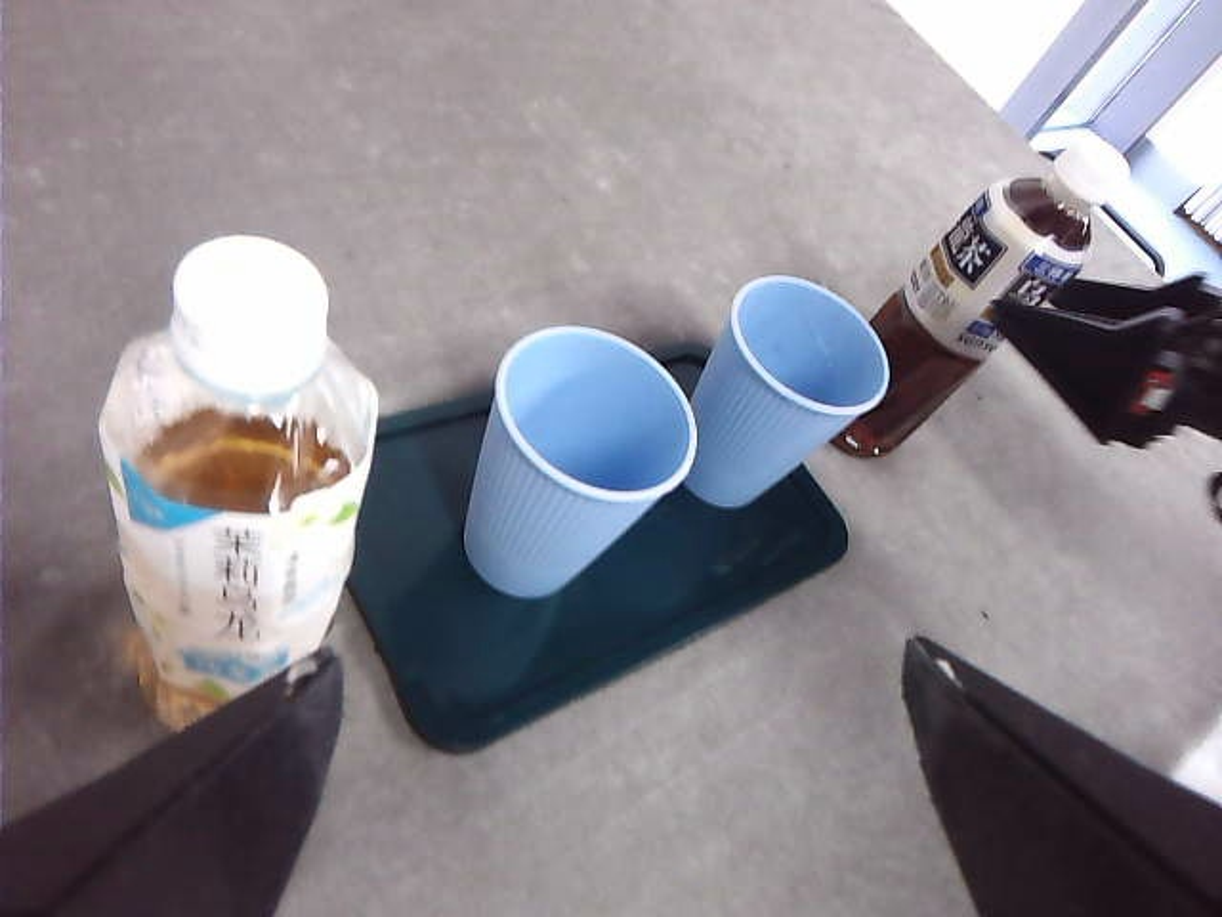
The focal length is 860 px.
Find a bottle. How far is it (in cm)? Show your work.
Position in the image: (235, 425)
Opposite edges: (112, 495), (369, 458)
Apparent size = √((369 - 112)² + (495 - 458)²) = 260 px
Actual size ≈ 6.2 cm
Distance from the camera = focal length × actual size / apparent size = 860 × 6.2 / 260 = 20.5 cm
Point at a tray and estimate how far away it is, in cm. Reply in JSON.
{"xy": [482, 660], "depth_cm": 37.7}
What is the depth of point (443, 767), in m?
0.350
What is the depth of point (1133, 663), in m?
0.532
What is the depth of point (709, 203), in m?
0.644
